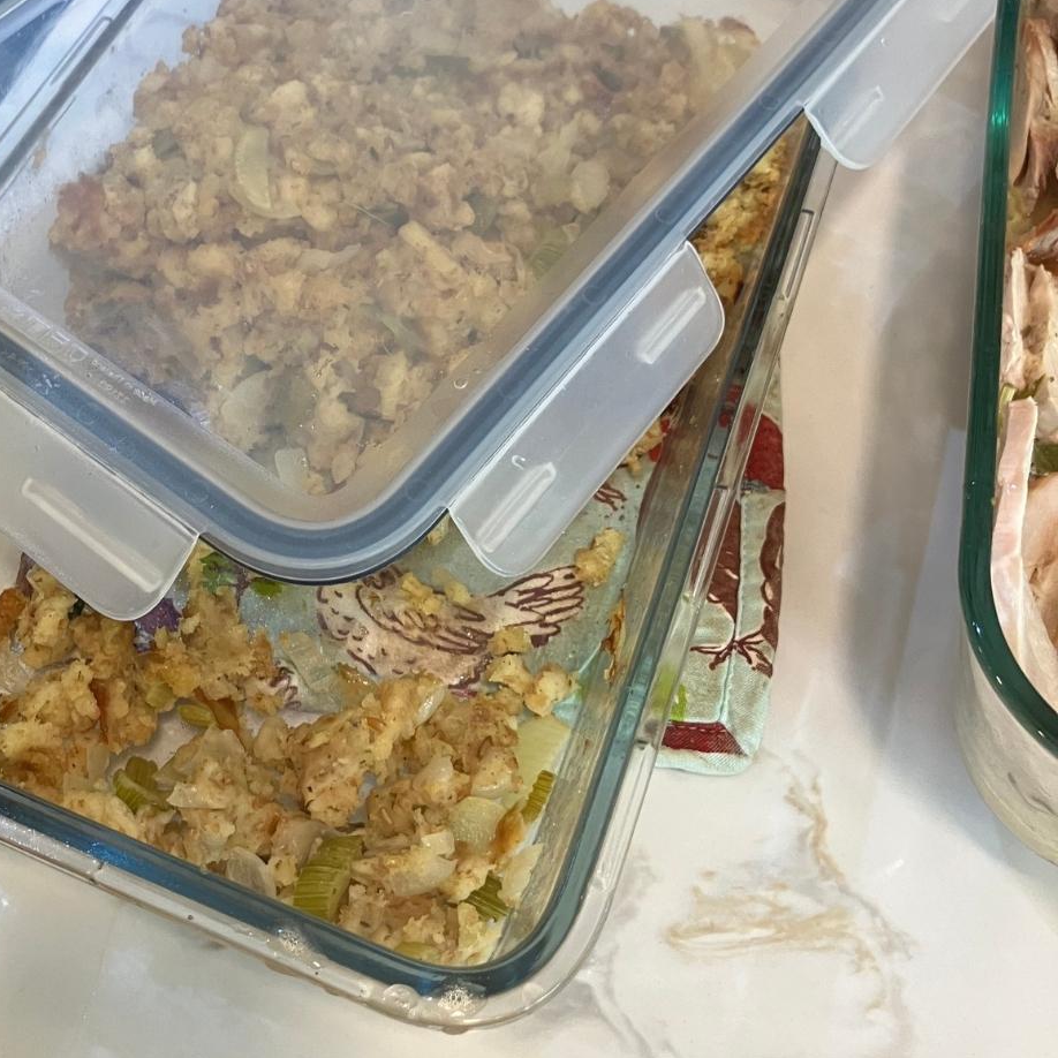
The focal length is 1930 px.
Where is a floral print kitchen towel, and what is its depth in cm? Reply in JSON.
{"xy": [551, 613], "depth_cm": 48.7}
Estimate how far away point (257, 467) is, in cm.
41.2
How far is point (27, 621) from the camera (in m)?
0.485
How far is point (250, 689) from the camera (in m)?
0.479
